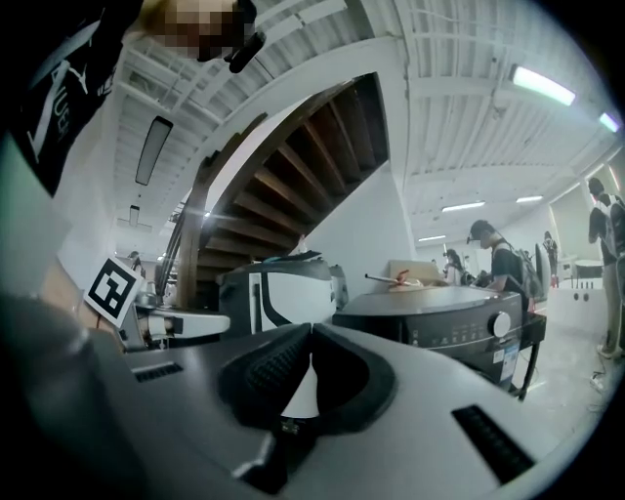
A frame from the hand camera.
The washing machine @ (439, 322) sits twenty-nine centimetres from the camera.
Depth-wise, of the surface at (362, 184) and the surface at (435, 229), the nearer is the surface at (362, 184).
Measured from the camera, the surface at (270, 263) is seventy-seven centimetres away.
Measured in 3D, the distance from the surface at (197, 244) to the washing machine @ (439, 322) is one hundred seventy-three centimetres.
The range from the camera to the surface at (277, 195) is one hundred thirty-eight centimetres.
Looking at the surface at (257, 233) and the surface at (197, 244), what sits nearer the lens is the surface at (197, 244).
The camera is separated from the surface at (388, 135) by one hundred thirty-one centimetres.
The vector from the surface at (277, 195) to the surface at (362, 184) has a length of one hundred twenty-nine centimetres.
